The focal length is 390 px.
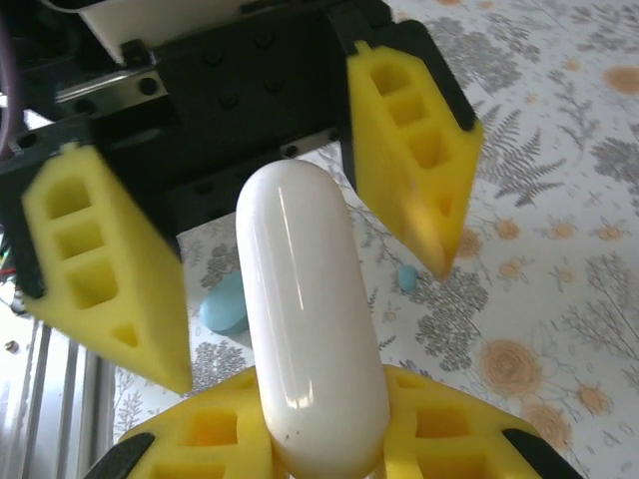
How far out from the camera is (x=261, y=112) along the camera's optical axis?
0.442 feet

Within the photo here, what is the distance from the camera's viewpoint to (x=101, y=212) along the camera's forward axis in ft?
0.302

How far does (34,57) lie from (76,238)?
0.153 m

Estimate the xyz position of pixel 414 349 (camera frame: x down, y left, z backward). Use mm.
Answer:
(85, -71, -298)

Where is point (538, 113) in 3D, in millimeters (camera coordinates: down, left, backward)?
(-127, -219, -391)

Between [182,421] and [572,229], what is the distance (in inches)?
13.77

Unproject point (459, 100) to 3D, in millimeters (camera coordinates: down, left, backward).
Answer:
(-38, -37, -105)

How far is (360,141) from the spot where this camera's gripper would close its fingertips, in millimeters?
73

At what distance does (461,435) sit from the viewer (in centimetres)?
6.3

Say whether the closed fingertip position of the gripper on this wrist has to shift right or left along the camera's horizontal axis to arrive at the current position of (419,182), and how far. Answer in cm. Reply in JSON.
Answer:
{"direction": "right", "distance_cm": 2.3}

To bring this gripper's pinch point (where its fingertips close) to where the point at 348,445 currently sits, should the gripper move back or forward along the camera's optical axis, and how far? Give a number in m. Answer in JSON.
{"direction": "back", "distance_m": 0.035}

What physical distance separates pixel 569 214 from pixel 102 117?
35.1 cm

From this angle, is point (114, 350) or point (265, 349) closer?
point (265, 349)

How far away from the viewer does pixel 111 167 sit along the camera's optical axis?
10.5 centimetres

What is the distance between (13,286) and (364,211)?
354 millimetres

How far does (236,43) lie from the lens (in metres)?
0.114

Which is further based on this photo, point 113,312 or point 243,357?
point 243,357

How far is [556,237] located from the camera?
0.323 meters

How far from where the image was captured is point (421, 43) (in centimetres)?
11.2

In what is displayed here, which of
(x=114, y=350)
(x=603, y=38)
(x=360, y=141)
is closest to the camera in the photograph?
(x=114, y=350)

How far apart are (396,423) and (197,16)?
11.8 cm

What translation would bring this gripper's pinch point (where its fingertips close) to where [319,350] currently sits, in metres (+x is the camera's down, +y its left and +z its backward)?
(-0.018, 0.002, 0.033)

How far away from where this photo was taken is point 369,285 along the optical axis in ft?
1.087

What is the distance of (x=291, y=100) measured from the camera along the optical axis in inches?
5.40

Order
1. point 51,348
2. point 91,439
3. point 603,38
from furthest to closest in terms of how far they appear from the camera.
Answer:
point 603,38 > point 51,348 > point 91,439

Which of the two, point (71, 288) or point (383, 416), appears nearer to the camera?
point (383, 416)

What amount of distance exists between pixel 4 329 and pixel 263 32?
0.414 meters
